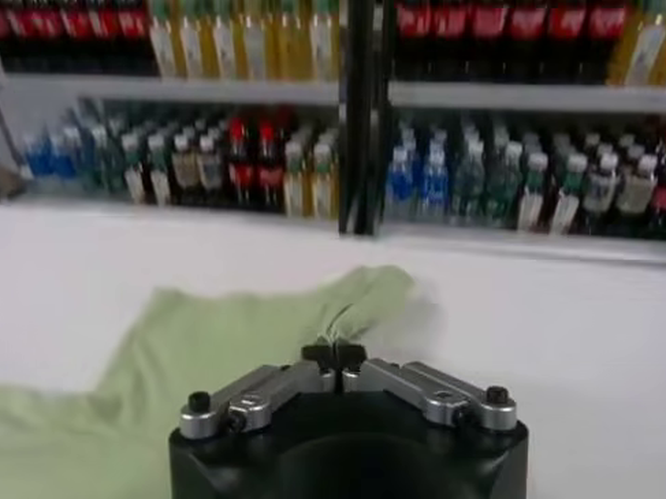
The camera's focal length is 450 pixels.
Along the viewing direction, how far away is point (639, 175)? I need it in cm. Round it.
I'd say 97 cm.
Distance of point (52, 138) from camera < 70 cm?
no
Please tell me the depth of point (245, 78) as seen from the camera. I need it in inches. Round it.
Roughly 41 in from the viewpoint.
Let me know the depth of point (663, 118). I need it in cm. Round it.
108 cm from the camera.
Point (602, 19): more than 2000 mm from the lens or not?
no
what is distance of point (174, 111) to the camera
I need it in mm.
Maybe 1321 mm.
